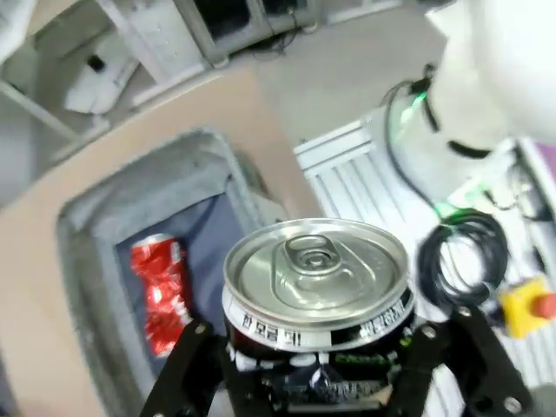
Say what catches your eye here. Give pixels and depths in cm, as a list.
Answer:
- dented red can (162,283): 29.7 cm
- basket (90,201): 31.3 cm

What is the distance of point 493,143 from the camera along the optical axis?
27.8cm

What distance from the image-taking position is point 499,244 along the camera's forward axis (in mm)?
395

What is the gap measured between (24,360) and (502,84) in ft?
2.272

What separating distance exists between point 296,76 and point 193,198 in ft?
3.516

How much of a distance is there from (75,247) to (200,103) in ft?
0.794

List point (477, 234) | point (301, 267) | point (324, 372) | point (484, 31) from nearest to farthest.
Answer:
point (324, 372) → point (301, 267) → point (484, 31) → point (477, 234)

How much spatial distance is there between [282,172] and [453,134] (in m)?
0.199

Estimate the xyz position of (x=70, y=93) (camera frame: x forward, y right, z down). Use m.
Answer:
(1.296, -1.074, -0.620)

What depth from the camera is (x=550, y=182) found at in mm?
378

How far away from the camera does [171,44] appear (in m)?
1.112

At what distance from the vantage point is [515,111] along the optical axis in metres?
0.202

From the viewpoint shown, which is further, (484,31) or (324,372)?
(484,31)

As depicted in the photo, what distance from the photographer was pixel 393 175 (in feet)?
1.551

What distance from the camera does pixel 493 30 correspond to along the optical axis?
0.167 meters

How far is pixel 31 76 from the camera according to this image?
4.882 feet

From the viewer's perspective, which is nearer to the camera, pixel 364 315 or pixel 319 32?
pixel 364 315

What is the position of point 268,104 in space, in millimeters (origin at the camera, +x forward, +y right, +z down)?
(380, -12, -136)
